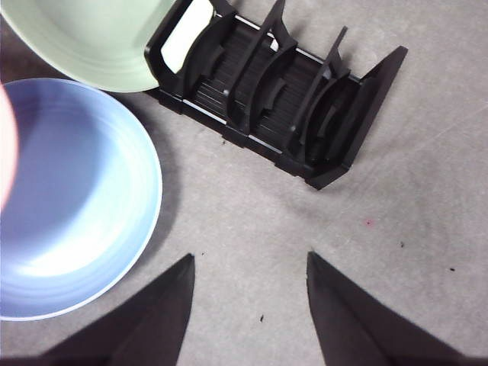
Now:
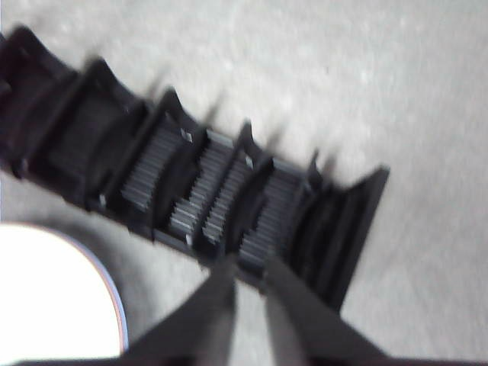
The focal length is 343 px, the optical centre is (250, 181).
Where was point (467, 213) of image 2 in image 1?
[460, 113]
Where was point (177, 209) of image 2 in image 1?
[204, 83]
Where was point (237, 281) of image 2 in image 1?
[255, 153]
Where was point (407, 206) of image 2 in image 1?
[410, 102]
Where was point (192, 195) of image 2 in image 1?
[218, 73]
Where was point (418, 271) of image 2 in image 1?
[413, 157]
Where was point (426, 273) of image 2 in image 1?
[420, 159]
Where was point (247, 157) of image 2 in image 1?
[274, 40]
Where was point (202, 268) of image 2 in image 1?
[224, 138]
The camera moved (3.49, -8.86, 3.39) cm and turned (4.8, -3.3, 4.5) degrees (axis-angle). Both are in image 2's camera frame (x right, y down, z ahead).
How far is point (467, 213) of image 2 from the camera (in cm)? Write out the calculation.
Same point in image 1: (460, 113)
Lens distortion: small
With the camera's turn undone = (460, 113) rotated by (-4.8, 3.3, -4.5) degrees = (480, 123)
Disparity in y = 123 − 213 = -90 px
Pixels from centre = 123 − 181 = -58 px
Depth = (focal length × move down − pixels from centre × move ahead) / disparity = (343 × (-8.86) − (-58) × 3.39) / (-90) = (-3038.98 − (-196.62)) / (-90) = -2842.36 / (-90) = 31.6 cm
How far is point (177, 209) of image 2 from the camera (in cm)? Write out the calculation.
Same point in image 1: (204, 83)
Lens distortion: small
With the camera's turn undone = (204, 83) rotated by (-4.8, 3.3, -4.5) degrees = (218, 117)
Disparity in y = 117 − 209 = -92 px
Pixels from centre = 117 − 181 = -64 px
Depth = (focal length × move down − pixels from centre × move ahead) / disparity = (343 × (-8.86) − (-64) × 3.39) / (-92) = (-3038.98 − (-216.96)) / (-92) = -2822.02 / (-92) = 30.7 cm
